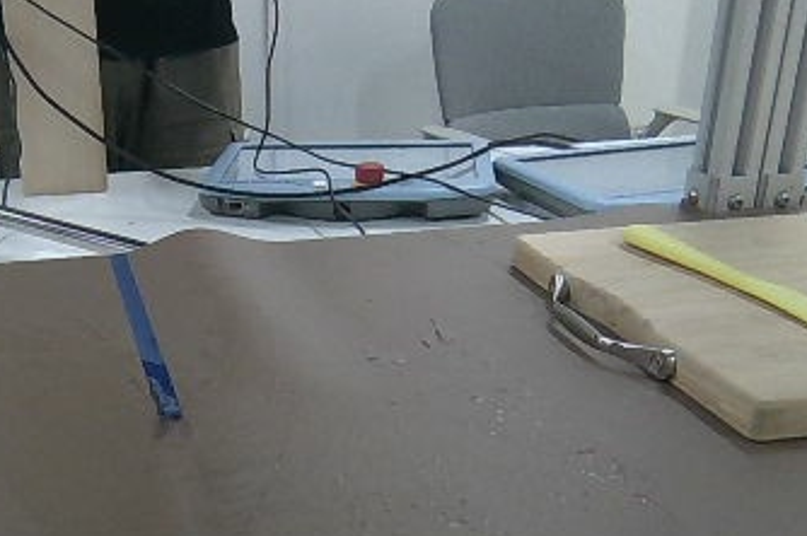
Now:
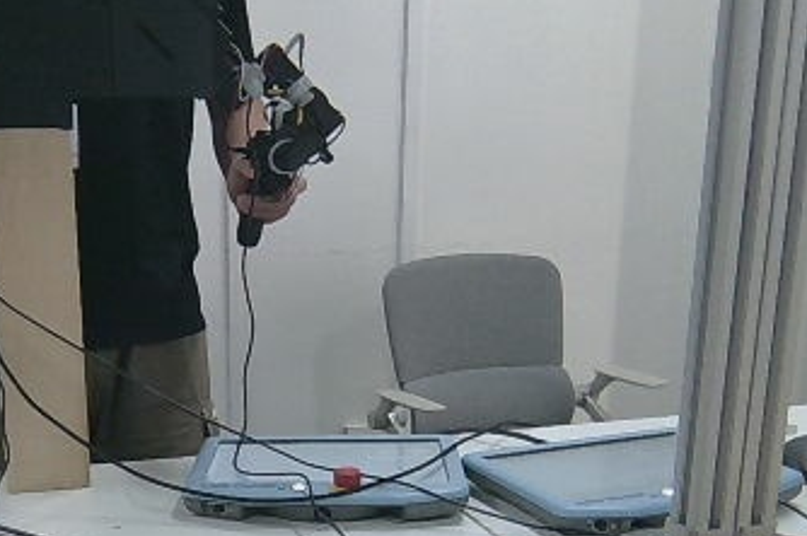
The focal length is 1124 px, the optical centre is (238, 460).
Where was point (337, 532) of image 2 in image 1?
[355, 228]
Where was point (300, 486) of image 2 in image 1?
[320, 182]
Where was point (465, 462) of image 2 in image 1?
[497, 165]
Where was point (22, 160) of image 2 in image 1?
out of view
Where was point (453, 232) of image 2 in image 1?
out of view
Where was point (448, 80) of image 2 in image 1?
out of view
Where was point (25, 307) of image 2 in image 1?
out of view
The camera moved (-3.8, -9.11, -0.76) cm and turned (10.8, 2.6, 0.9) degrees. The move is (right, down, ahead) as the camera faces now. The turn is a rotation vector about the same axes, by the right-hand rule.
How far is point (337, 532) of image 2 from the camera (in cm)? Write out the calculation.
Same point in image 1: (355, 228)
Lens distortion: small
Without the rotation = (355, 228) rotated by (-10.8, -2.6, -0.9) degrees = (300, 442)
Shift in y = 442 - 532 = -90 px
Pixels from centre = 442 - 460 = -18 px
Depth = (focal length · move down - pixels from centre · move ahead) / shift = (1124 · (-9.11) - (-18) · (-0.76)) / (-90) = (-10239.64 - 13.68) / (-90) = -10253.32 / (-90) = 113.9 cm
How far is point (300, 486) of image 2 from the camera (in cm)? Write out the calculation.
Same point in image 1: (320, 182)
Lens distortion: small
Without the rotation = (320, 182) rotated by (-10.8, -2.6, -0.9) degrees = (265, 399)
Shift in y = 399 - 486 = -87 px
Pixels from centre = 399 - 460 = -61 px
Depth = (focal length · move down - pixels from centre · move ahead) / shift = (1124 · (-9.11) - (-61) · (-0.76)) / (-87) = (-10239.64 - 46.36) / (-87) = -10286 / (-87) = 118.2 cm
